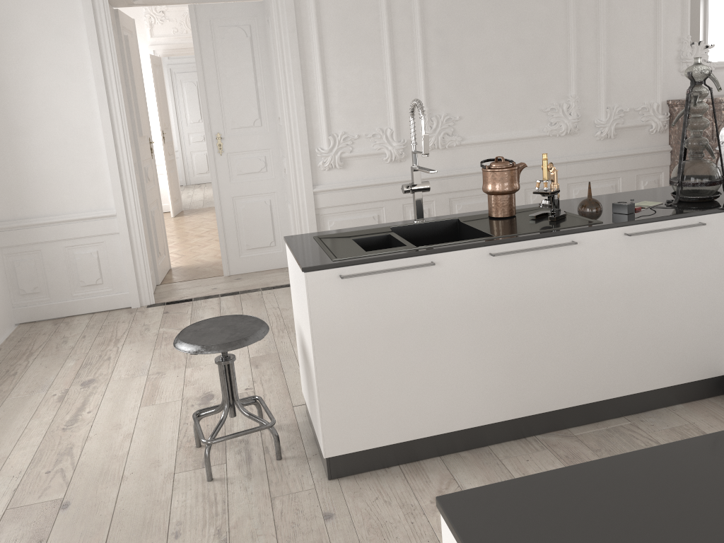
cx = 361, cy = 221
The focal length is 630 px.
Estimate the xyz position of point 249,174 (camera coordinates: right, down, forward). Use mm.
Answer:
(-1020, -423, 5691)

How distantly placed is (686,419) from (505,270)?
1.08 metres

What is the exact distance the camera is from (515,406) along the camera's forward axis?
8.66 ft

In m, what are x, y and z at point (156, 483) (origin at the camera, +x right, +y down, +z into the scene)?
(-0.85, 1.08, 2.58)

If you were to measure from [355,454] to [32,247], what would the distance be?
138 inches

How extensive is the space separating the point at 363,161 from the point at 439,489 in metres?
3.33

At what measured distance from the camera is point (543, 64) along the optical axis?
18.2ft

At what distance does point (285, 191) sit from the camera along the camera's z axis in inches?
222

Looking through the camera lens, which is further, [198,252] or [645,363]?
[198,252]

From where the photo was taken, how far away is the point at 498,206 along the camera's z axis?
2917 mm

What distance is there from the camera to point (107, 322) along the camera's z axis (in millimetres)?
4734

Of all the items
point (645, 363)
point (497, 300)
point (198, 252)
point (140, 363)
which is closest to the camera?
point (497, 300)

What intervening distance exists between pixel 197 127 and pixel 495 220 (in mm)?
11752

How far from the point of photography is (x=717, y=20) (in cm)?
589

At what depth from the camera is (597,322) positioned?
105 inches

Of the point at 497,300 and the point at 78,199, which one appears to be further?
the point at 78,199

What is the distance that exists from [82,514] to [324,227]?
3202 mm

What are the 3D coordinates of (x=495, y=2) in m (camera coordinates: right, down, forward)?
(1.14, -1.88, 5.36)

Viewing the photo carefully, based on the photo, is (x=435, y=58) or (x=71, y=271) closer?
(x=71, y=271)

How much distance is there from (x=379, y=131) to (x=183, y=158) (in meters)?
9.36

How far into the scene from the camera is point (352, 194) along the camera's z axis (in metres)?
5.33

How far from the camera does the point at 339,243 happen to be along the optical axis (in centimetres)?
270

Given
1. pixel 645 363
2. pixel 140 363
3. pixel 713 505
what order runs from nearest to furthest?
pixel 713 505 → pixel 645 363 → pixel 140 363
